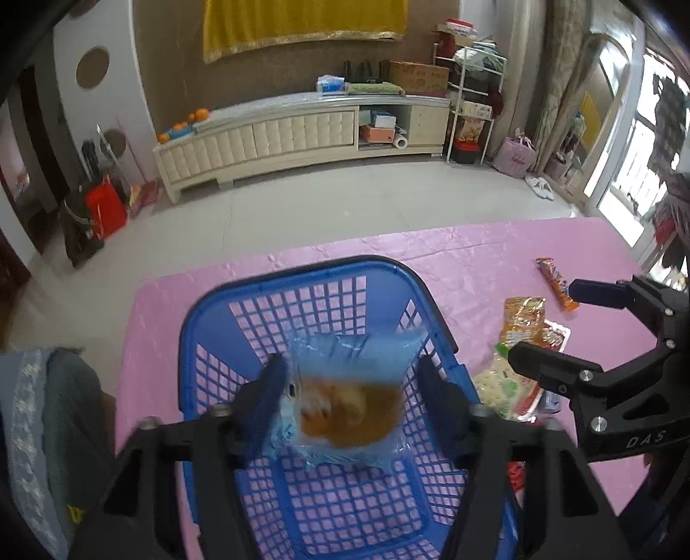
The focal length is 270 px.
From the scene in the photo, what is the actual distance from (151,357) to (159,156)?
1280 millimetres

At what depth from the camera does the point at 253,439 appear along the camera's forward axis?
0.07m

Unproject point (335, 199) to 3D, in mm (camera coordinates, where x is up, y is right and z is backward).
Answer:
(410, -67, -1169)

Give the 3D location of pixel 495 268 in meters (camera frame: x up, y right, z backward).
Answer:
(0.030, 0.216, -0.349)

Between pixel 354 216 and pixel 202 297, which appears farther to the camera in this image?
pixel 354 216

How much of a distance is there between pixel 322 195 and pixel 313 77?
31.85 inches

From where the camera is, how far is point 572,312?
0.30 m

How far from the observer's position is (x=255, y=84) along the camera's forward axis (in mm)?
1120

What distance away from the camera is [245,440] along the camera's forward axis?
0.212 ft

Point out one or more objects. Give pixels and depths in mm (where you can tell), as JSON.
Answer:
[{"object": "clear bread packet", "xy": [345, 405]}, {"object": "blue basket", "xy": [224, 302], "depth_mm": 175}]

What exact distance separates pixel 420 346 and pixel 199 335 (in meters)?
0.14

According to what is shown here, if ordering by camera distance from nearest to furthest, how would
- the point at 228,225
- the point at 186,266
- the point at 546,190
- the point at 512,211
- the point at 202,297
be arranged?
the point at 202,297 < the point at 186,266 < the point at 228,225 < the point at 512,211 < the point at 546,190

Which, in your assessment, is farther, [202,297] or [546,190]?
[546,190]

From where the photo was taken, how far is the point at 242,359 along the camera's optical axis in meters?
0.21

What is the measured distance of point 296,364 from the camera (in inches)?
3.56

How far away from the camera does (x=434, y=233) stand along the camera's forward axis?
389mm

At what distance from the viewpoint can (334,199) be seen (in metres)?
1.17

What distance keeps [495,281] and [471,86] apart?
4.708 ft
